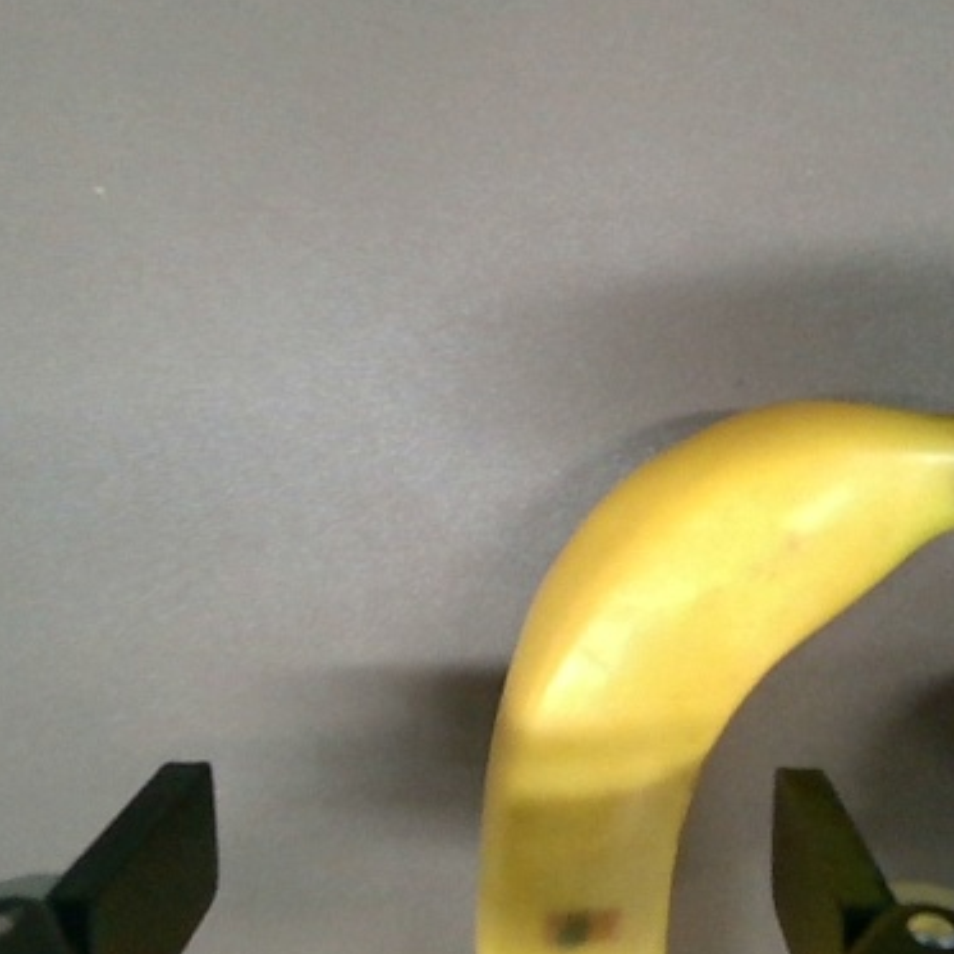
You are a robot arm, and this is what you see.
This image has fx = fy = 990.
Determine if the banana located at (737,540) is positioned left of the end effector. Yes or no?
No
